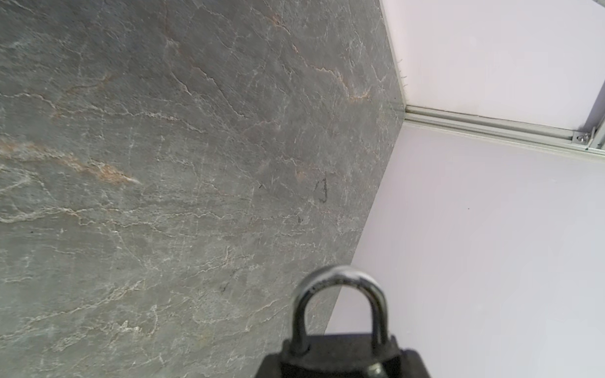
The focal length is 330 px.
In this photo, of the spot at (158, 312) and the spot at (109, 49), the more distant one is the spot at (158, 312).
The distance from the camera to the spot at (299, 353) is 88mm.
Looking through the camera, the spot at (180, 318) is about 339mm away.
The direct distance between the spot at (43, 103) and the spot at (131, 279) works out to 139mm.
